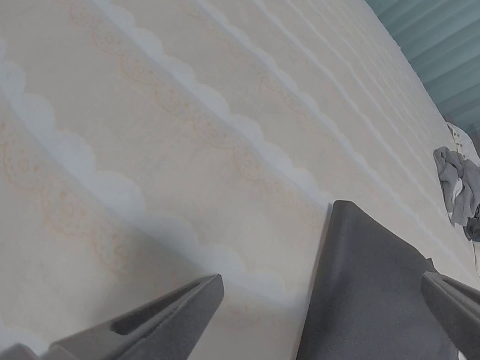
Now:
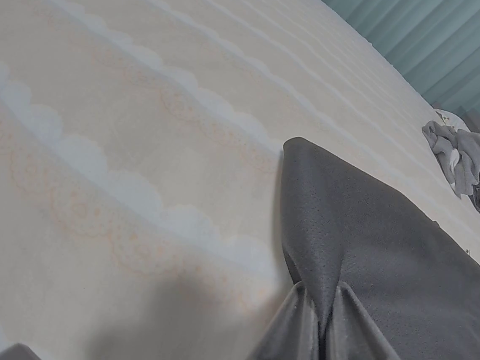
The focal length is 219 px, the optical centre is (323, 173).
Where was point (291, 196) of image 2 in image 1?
[336, 255]
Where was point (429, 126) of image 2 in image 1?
[441, 151]
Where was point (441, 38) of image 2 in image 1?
[468, 54]
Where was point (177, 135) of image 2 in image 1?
[251, 200]
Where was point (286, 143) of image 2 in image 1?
[334, 203]
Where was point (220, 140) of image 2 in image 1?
[283, 201]
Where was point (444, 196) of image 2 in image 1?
[441, 227]
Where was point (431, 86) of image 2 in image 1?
[448, 98]
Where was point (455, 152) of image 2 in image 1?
[460, 182]
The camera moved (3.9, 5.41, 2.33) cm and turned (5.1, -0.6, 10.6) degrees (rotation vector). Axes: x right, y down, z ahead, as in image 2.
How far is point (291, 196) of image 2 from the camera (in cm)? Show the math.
Match in image 1: (336, 255)
Lens distortion: small
Without the rotation = (336, 255) rotated by (-5.1, 0.6, -10.6) degrees = (356, 274)
Disparity in y = 274 − 196 = 78 px
Pixels from centre = 274 − 173 = 101 px
Depth = (focal length × move down − pixels from centre × move ahead) / disparity = (219 × 5.41 − 101 × 2.33) / 78 = (1184.79 − 235.33) / 78 = 949.46 / 78 = 12.2 cm
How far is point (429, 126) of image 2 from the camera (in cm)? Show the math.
Match in image 1: (441, 151)
Lens distortion: too large to triangulate
Depth by eye ≈ 53.2 cm
